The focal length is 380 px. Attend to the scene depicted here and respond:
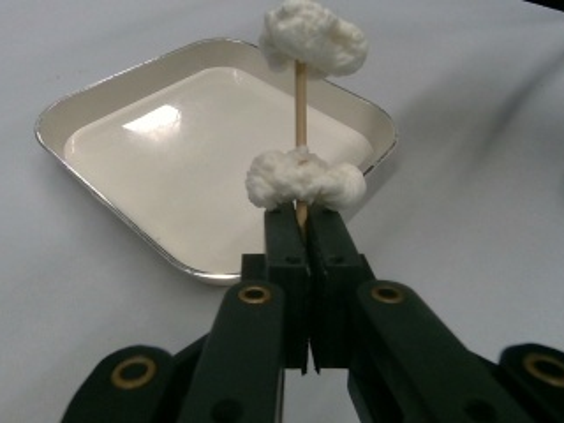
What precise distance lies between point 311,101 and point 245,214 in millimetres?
101

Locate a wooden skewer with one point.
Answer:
(300, 97)

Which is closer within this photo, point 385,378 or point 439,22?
point 385,378

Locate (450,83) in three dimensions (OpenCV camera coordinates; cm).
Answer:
(12.5, -9.5, 29.2)

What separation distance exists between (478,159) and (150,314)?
0.203m

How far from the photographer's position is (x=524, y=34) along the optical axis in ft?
1.194

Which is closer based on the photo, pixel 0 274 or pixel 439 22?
pixel 0 274

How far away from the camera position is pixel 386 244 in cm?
18.4

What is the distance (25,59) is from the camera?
253 millimetres

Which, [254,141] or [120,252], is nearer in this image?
[120,252]

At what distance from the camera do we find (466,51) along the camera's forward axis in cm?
32.9

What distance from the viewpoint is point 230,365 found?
5.4cm

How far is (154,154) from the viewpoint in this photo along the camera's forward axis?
20.4 cm

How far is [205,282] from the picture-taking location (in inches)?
5.77

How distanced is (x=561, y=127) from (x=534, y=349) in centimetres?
26.4

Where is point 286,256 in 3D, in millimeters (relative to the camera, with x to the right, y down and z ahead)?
(1, 10, 82)

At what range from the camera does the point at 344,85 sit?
0.901 ft

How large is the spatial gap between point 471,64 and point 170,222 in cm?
27.6
